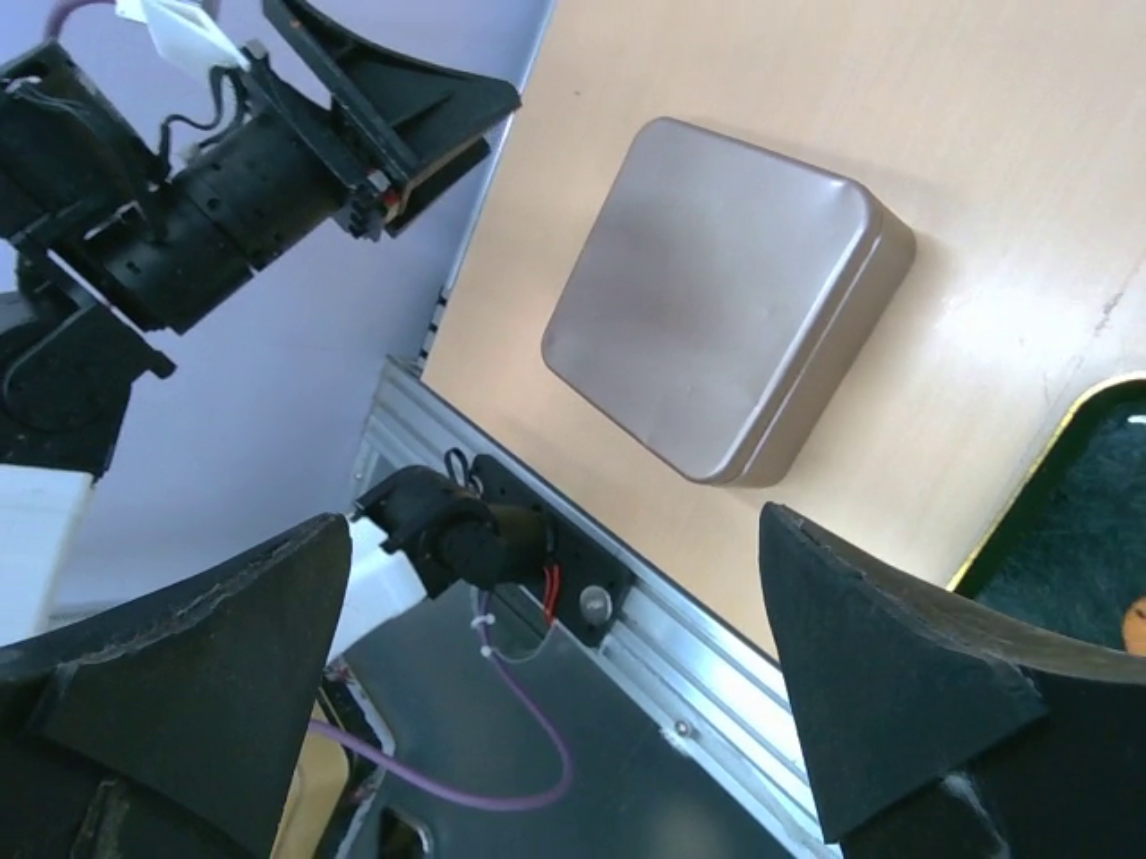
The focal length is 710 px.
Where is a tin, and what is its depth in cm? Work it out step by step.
Position in the image: (715, 323)
Edges: (648, 449), (793, 160)
Size in pixels = √((793 - 648)² + (449 - 160)²) = 323 px
True size ≈ 18.1 cm
Depth = focal length × true size / size in pixels = 710 × 18.1 / 323 = 39.8 cm
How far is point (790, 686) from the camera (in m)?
0.128
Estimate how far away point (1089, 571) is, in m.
0.327
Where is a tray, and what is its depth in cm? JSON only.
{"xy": [1096, 512], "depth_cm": 33.0}
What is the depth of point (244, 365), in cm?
65.5
